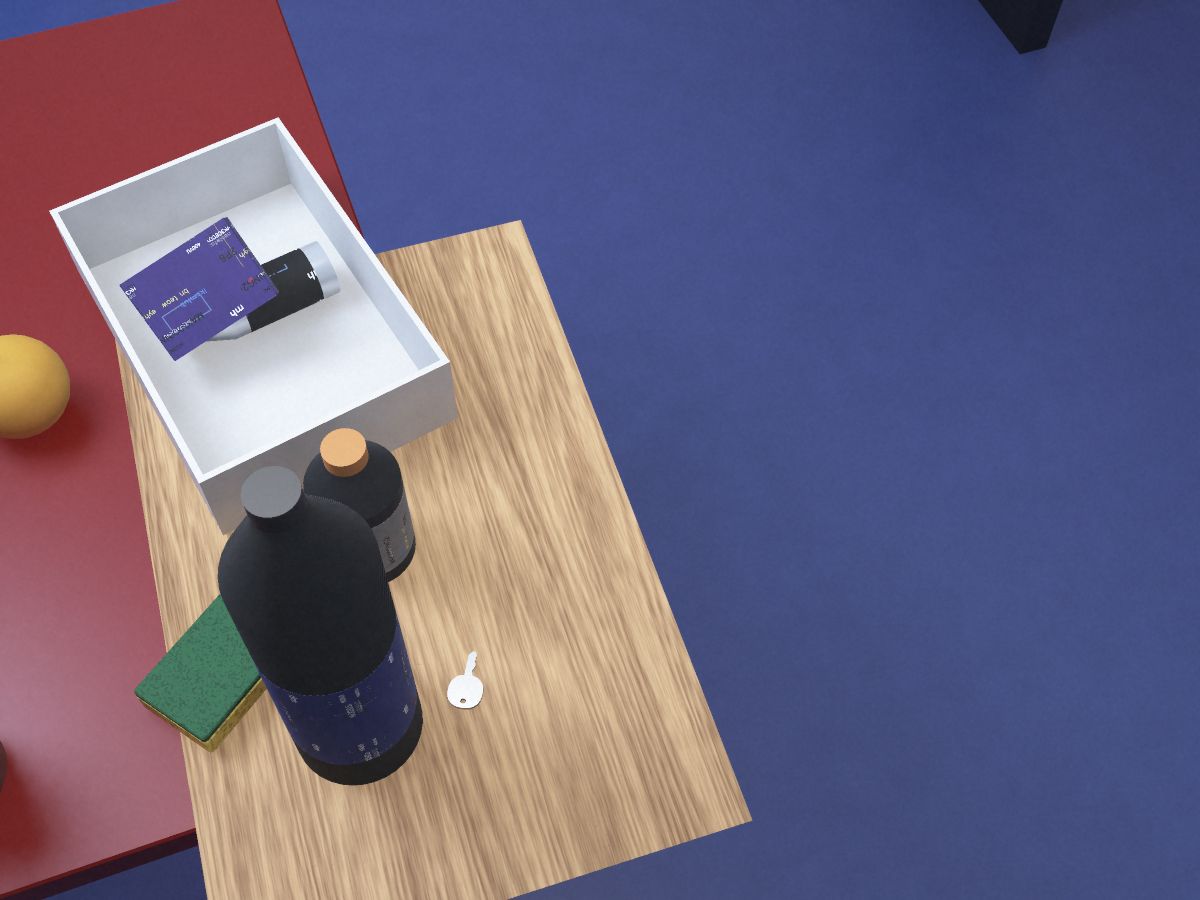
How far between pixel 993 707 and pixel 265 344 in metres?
1.180

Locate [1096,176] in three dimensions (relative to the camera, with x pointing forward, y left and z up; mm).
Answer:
(2395, -865, 477)

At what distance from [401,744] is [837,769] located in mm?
1036

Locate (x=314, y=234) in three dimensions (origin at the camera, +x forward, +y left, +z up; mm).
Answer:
(1182, 246, 185)

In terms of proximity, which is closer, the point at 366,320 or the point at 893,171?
the point at 366,320

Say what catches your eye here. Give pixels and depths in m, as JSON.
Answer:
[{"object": "sponge", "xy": [204, 680], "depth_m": 0.935}, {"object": "key", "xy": [466, 687], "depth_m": 0.959}]

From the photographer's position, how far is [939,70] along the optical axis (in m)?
2.536

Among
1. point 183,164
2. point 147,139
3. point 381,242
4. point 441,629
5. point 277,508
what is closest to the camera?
point 277,508

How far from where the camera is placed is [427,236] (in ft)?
7.579

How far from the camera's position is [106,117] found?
1261 millimetres

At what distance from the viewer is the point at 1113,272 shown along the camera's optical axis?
227.8cm

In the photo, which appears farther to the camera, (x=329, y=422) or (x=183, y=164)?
(x=183, y=164)

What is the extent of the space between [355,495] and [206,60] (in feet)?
1.947

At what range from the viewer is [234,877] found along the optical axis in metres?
0.890

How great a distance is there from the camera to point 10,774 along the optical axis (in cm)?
92.6

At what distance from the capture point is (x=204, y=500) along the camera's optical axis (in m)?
1.030

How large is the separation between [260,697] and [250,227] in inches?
17.14

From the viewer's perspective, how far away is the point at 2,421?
1024 mm
